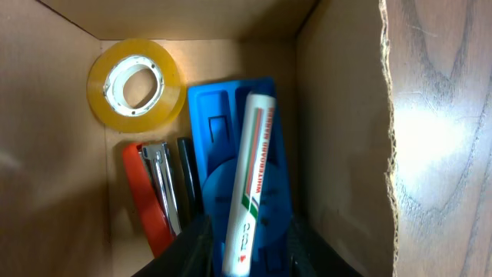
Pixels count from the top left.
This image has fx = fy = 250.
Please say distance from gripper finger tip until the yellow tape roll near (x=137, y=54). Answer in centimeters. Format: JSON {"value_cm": 11.8}
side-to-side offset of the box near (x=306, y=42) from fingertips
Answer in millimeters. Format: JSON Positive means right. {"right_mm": 34}
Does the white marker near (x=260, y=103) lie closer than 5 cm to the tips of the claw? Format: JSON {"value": false}
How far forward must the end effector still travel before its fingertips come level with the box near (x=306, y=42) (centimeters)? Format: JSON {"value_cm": 8.1}
